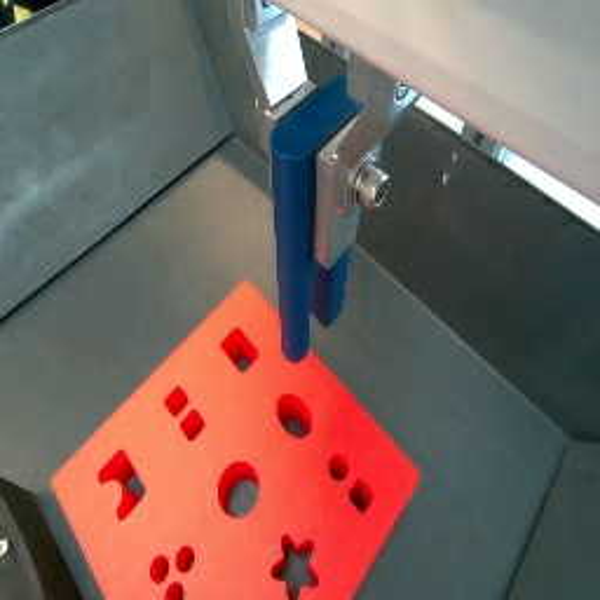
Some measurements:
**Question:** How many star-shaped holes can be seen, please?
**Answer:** Just one

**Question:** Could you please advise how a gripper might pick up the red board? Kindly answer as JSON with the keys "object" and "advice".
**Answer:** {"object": "red board", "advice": "Grip it firmly by an outer edge or through one of its holes, then lift it slowly."}

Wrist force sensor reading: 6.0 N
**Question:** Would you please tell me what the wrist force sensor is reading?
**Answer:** The wrist force sensor is reading 6.0 N.

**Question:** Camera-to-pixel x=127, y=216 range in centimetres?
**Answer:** It's about 50.5 centimetres away.

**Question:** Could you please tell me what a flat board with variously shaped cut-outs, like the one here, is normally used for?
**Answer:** Fitting matching shapes into holes

